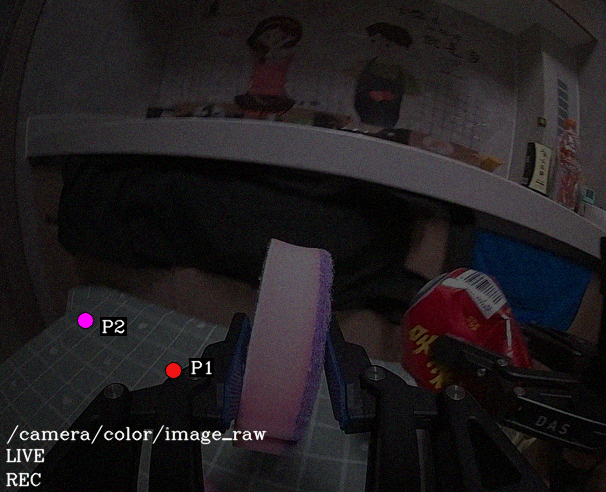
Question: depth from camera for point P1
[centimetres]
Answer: Approximately 32.6 cm

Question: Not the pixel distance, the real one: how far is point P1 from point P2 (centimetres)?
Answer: Approximately 20.8 cm

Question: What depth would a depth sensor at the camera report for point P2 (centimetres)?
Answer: Approximately 35.7 cm

